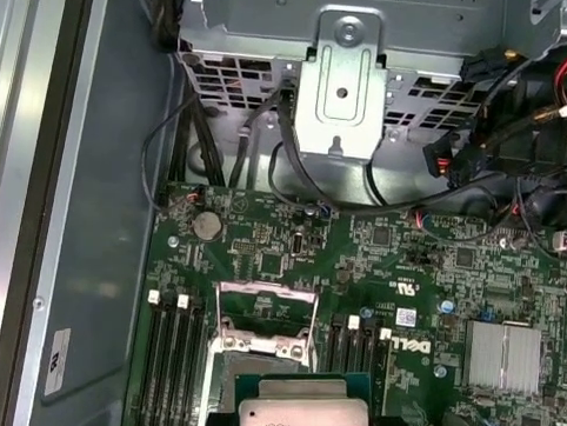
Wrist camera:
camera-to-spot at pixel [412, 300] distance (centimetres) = 33
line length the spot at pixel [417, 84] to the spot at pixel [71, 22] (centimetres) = 19
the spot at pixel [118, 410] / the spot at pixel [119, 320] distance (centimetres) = 7
